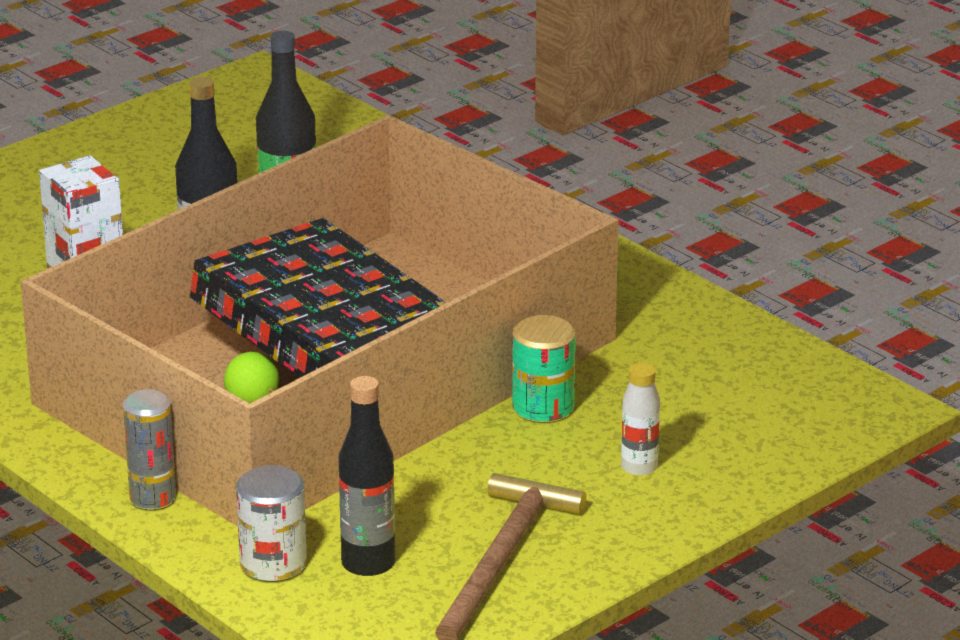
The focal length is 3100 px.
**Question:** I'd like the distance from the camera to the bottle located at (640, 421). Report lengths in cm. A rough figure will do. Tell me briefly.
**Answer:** Approximately 355 centimeters.

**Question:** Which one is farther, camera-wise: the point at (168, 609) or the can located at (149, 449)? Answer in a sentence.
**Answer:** It's the point at (168, 609).

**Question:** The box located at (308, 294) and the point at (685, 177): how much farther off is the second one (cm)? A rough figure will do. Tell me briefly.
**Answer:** 198 centimeters behind.

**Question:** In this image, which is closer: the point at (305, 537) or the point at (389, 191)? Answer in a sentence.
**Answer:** The point at (305, 537) is closer.

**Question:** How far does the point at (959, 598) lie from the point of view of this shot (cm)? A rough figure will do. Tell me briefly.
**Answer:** Roughly 454 centimeters.

